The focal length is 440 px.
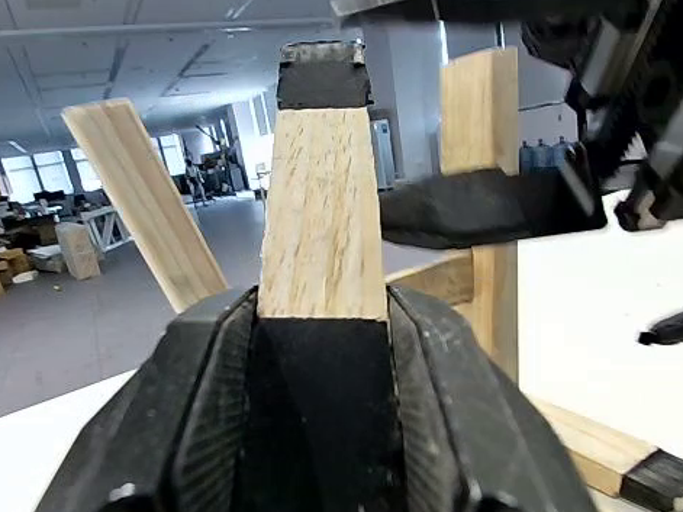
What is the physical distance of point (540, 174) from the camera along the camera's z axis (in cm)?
12.9

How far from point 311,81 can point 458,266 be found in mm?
113

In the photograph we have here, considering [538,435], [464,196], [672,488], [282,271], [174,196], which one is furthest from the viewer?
[672,488]

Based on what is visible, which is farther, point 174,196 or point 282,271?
point 174,196

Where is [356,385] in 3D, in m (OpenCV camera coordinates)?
(0.003, 0.023, 0.077)

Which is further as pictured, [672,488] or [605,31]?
[672,488]

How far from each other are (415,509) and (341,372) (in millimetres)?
25

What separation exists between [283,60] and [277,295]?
7.9 cm

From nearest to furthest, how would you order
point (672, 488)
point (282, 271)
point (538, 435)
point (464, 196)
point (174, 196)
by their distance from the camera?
point (538, 435), point (282, 271), point (464, 196), point (174, 196), point (672, 488)

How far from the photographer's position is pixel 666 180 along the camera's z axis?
10.1cm

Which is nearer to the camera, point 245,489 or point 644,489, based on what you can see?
point 245,489

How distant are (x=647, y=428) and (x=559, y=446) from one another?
29.6 centimetres

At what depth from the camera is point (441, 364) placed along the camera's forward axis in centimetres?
6.3

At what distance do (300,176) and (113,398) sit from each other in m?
0.07

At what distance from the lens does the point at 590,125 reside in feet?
0.45

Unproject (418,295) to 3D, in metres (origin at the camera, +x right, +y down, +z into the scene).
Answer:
(0.016, 0.008, 0.089)

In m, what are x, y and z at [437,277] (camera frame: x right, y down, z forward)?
(0.043, 0.010, 0.199)

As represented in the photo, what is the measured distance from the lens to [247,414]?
0.08 meters

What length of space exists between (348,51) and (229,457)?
11.9 centimetres

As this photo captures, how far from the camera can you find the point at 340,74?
5.08 inches

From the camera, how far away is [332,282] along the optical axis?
0.09 metres

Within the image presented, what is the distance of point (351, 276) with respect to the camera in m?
0.09

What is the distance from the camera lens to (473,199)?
0.12 meters
